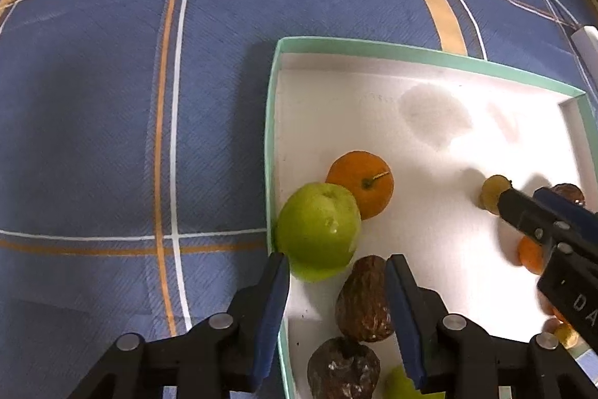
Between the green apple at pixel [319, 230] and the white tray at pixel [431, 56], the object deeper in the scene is the white tray.
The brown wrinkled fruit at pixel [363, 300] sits 138 mm from the camera.
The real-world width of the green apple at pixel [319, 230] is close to 35 mm.
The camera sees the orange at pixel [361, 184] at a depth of 151 mm.
